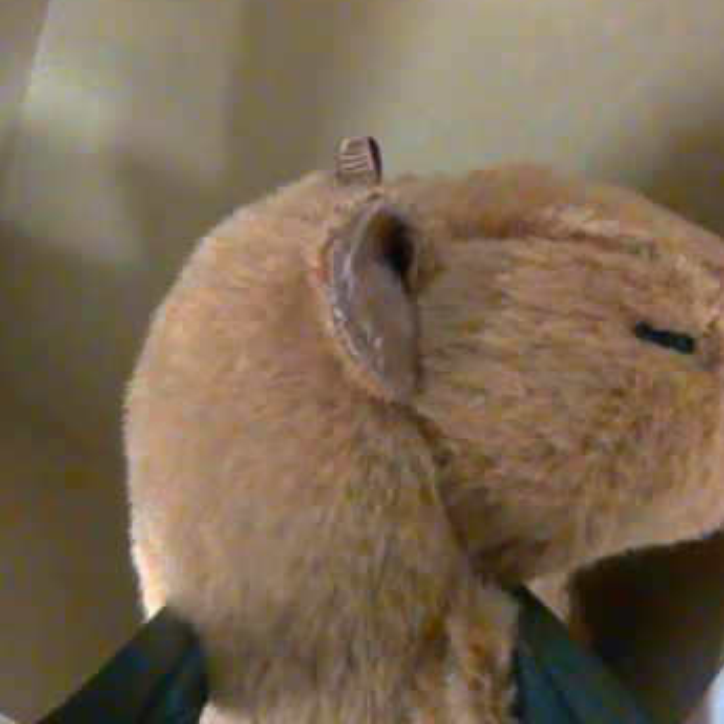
> Alignment to the brown plush animal at 473,452, two components please: lateral and vertical. No need to be exact.
right by 1 centimeter; up by 3 centimeters
